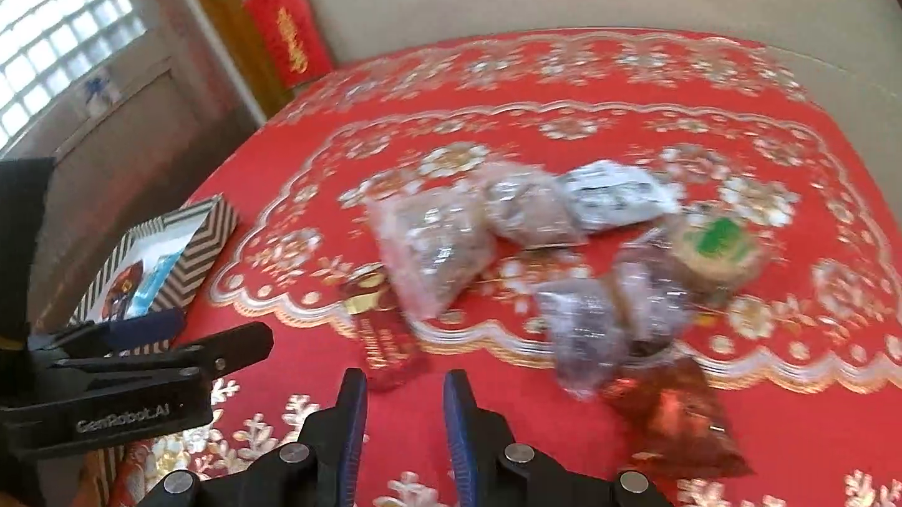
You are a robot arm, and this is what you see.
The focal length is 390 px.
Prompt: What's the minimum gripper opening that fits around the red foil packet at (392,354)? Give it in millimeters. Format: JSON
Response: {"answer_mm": 28}

